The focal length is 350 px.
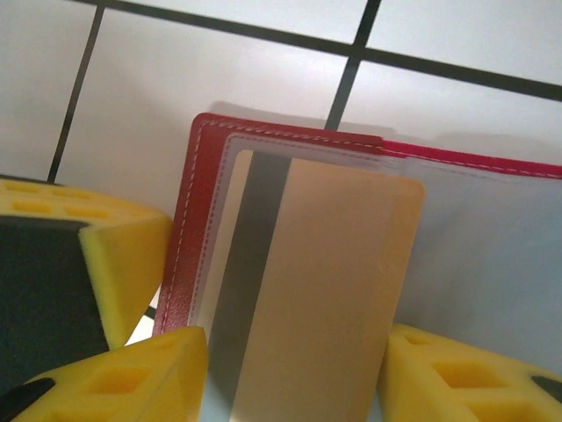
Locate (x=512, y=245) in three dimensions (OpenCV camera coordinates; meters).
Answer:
(0.060, 0.008, 0.088)

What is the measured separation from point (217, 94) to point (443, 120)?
0.07m

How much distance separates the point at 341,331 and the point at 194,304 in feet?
0.15

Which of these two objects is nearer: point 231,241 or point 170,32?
point 231,241

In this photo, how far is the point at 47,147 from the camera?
13.6cm

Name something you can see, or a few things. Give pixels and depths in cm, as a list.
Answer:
- card holder [187, 237]: 10.6 cm
- tan card [325, 290]: 8.7 cm

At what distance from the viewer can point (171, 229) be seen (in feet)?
0.37

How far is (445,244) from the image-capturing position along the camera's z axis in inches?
3.66

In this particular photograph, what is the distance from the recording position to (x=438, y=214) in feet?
0.31

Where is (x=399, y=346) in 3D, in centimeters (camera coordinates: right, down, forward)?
(2.6, 2.9, 7.6)

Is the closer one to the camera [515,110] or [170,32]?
[515,110]

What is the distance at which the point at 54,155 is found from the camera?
134 mm

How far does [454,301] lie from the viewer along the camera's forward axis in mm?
92

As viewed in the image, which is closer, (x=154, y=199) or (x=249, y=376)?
(x=249, y=376)

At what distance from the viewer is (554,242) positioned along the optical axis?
0.09 m

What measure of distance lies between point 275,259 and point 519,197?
65 mm

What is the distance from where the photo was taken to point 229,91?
0.372 ft

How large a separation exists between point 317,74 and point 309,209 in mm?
44
